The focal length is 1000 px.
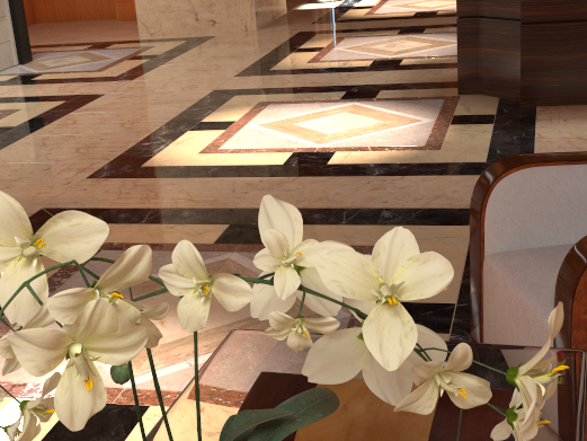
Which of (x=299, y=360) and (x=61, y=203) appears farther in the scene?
(x=61, y=203)

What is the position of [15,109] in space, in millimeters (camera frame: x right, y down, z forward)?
(-2043, -811, 7277)

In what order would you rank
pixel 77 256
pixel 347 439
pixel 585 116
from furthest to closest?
1. pixel 585 116
2. pixel 347 439
3. pixel 77 256

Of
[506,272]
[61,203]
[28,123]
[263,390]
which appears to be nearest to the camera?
[263,390]

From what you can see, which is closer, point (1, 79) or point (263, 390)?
point (263, 390)

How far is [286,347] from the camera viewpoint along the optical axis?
6.60 feet

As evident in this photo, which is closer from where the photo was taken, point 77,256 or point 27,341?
point 27,341

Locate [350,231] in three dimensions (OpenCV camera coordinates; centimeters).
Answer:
(24, 5, 415)

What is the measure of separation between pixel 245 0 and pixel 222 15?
287mm

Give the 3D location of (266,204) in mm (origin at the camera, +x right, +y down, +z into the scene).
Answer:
(-31, -18, 1140)

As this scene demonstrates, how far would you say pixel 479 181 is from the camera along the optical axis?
9.32 ft

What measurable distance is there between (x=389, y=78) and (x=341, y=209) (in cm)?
302

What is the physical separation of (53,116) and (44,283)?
242 inches

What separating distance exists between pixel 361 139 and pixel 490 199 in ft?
9.49

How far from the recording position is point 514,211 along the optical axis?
2.77m

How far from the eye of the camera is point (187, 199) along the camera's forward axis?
4781 millimetres

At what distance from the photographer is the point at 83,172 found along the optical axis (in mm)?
5417

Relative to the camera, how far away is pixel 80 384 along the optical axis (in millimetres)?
902

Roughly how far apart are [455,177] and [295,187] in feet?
2.49

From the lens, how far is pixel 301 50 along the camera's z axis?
29.0 feet

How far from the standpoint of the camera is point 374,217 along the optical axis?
431 cm

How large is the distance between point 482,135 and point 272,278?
4.61 meters

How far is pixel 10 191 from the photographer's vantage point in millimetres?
5158
